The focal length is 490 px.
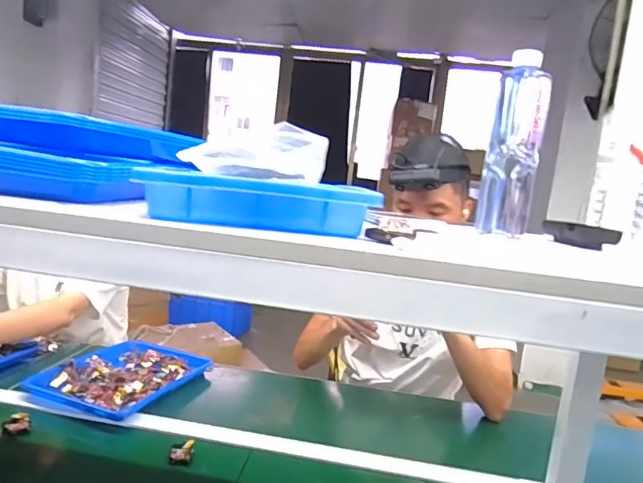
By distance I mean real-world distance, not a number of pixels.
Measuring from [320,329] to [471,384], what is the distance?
33.9cm

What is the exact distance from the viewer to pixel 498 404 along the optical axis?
97.0cm

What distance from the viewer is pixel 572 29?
94.21 inches

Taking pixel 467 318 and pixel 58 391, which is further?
pixel 58 391

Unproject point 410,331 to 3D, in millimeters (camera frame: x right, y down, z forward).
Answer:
(199, 203, 1114)

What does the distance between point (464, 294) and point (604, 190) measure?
0.36m

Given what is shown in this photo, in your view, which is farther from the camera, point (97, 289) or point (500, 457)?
point (97, 289)

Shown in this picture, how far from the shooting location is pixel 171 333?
2474 mm

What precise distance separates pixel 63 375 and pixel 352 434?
2.186 feet

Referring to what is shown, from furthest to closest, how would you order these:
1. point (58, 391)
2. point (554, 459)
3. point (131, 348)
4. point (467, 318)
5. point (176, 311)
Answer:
point (176, 311), point (131, 348), point (58, 391), point (554, 459), point (467, 318)

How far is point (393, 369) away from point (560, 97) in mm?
1997

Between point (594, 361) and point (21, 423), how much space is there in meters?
0.90

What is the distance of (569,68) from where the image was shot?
2429 millimetres

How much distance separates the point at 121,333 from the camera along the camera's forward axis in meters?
1.32

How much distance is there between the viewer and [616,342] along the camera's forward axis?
38.0 cm

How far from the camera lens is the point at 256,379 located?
1.08m

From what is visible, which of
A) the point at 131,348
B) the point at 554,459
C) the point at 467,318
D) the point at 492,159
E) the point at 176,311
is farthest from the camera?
the point at 176,311

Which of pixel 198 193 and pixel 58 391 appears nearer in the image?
pixel 198 193

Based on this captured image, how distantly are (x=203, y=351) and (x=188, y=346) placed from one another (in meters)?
0.09

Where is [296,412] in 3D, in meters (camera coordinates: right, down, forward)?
(-0.052, 0.352, 1.012)

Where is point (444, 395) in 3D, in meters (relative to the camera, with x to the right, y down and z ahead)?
(0.284, 0.357, 1.155)

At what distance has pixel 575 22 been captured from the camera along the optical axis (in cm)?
237.6

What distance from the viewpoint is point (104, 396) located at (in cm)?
86.5
